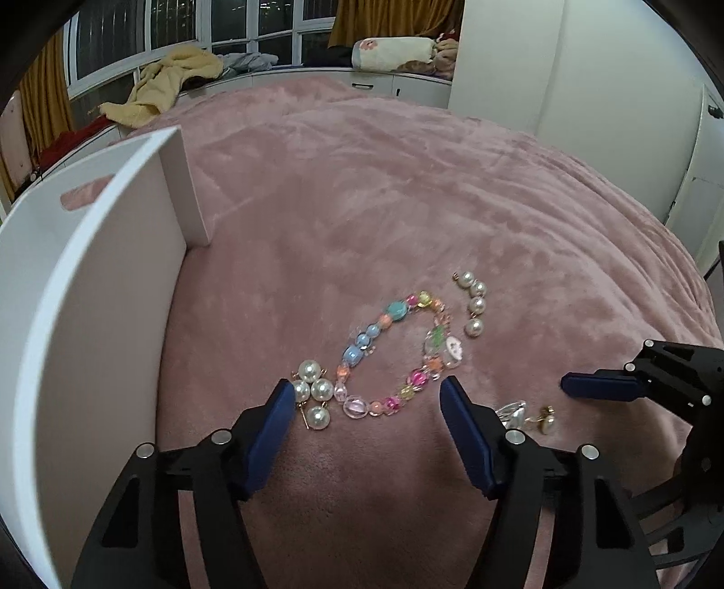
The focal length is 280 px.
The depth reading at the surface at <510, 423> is 12.7 centimeters.
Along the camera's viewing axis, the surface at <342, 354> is 14.7 centimeters out.
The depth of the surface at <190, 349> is 13.8 centimeters.
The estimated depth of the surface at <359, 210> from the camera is 22.1 centimeters.
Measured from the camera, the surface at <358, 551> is 9.0 centimeters away.
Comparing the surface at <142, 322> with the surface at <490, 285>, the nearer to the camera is the surface at <142, 322>.
